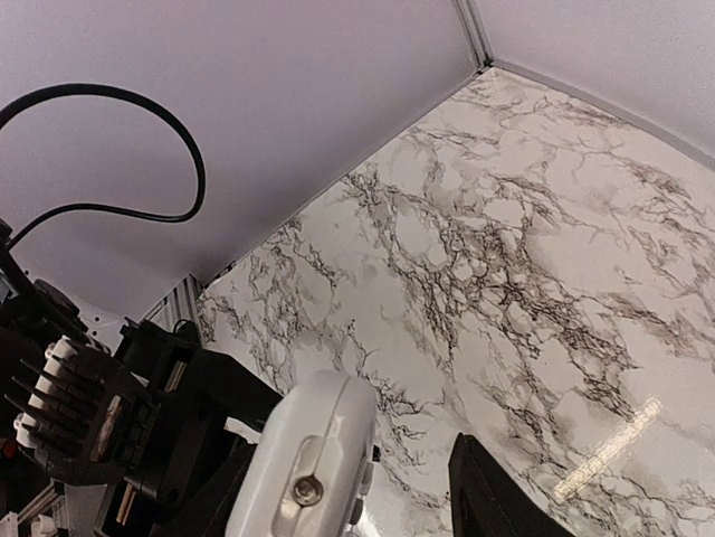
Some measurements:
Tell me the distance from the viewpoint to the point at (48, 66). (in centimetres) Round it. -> 38 centimetres.
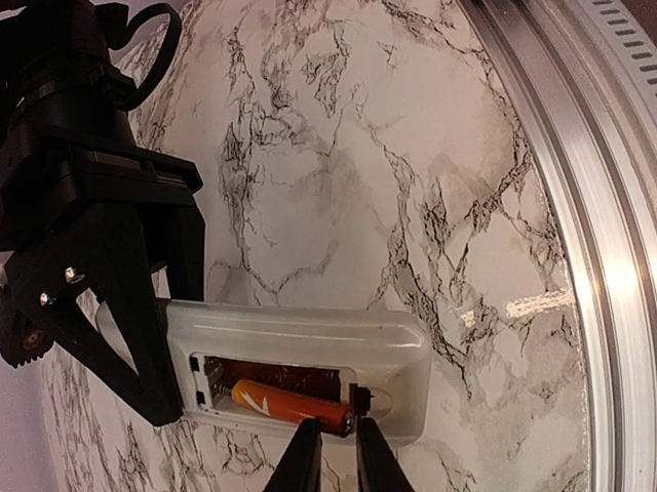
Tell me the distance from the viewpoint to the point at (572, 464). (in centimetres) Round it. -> 13 centimetres.
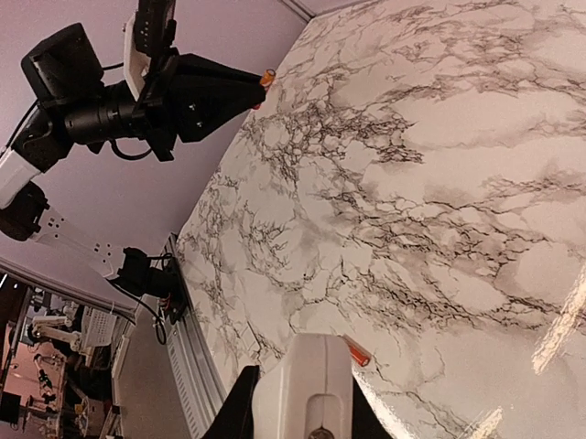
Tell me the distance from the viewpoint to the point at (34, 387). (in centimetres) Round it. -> 233 centimetres.
